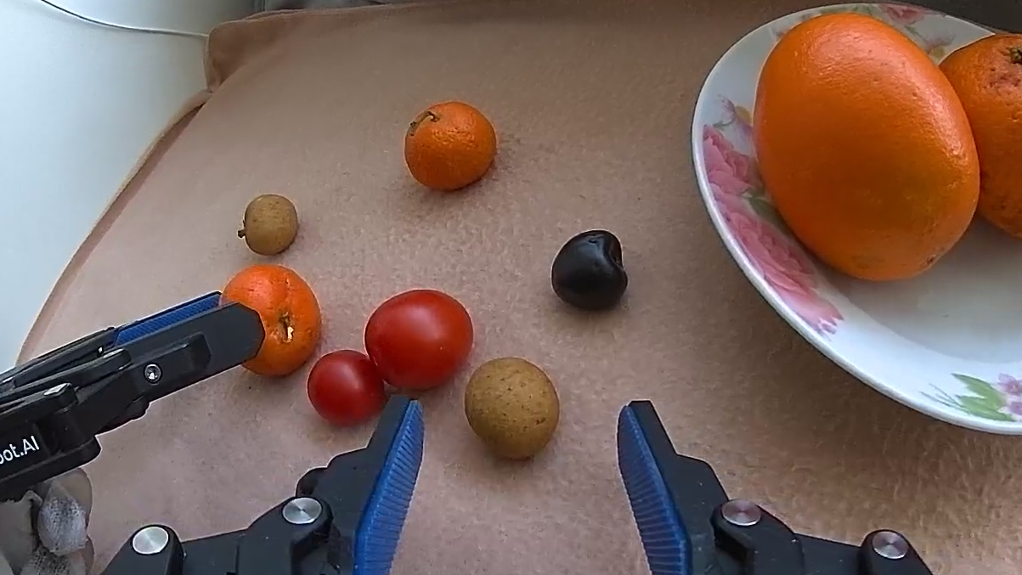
**How far should the jaws open to grab the dark cherry at pixel x=589, y=277?**
0.9 in

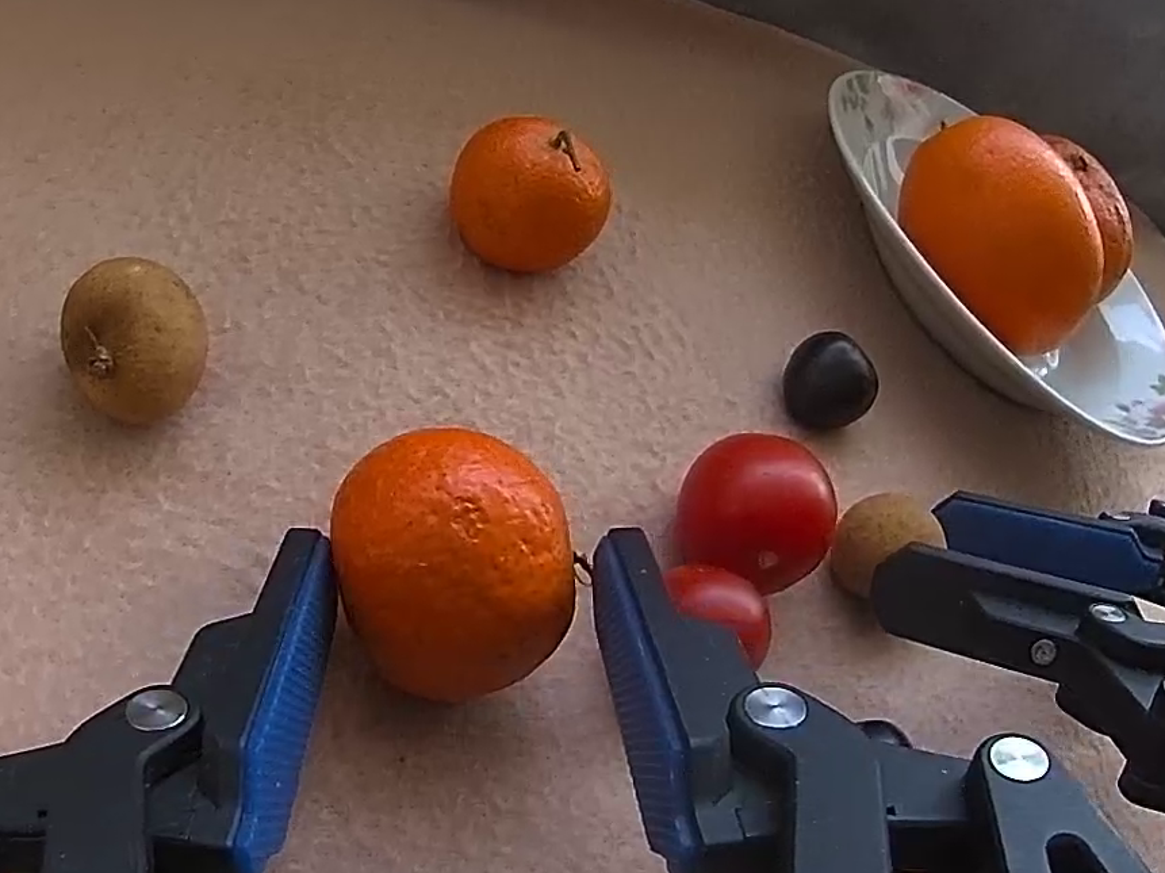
**How far should the jaws open to grab the orange at pixel x=448, y=533?**
1.3 in

